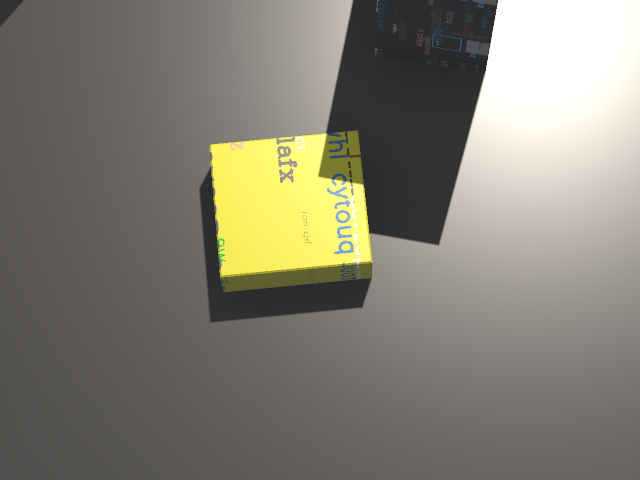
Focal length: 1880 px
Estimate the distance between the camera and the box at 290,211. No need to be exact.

95 cm

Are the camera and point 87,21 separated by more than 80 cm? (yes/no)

yes

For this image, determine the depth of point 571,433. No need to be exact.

94 cm

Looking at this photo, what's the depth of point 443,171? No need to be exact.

98 cm

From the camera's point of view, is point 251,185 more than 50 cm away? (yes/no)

yes

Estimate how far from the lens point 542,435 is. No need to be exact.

94 cm

